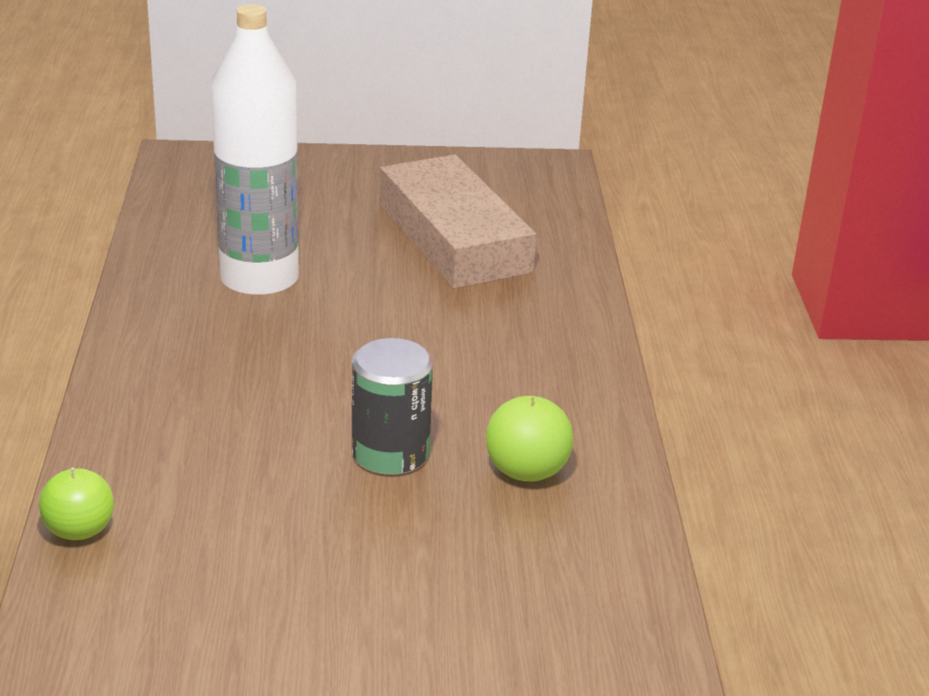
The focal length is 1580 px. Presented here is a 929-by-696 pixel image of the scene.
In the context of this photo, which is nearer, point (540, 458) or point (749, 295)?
point (540, 458)

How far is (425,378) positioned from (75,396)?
14.64 inches

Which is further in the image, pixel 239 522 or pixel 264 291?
pixel 264 291

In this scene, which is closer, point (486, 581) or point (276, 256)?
point (486, 581)

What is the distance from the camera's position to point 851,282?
289.9 centimetres

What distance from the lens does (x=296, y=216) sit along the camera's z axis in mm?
1721

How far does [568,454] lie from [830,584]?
41.98 inches

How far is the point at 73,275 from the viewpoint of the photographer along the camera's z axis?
9.983 feet

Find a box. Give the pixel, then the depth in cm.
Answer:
[456, 220], 178.9 cm

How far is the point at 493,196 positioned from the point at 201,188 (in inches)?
14.52

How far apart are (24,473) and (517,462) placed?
52.17 inches

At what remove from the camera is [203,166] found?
1990 mm

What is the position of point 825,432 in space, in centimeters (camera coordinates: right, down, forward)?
(62.1, 14.6, 271.3)

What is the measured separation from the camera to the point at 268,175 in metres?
1.659

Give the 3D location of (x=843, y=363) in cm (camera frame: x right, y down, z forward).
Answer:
(69.7, 2.9, 290.0)

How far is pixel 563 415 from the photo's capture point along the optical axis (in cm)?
145.5

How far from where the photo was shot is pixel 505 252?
1767 mm

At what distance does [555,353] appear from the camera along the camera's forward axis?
1.659 metres

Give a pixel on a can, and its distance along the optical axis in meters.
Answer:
(391, 406), 1.423 meters
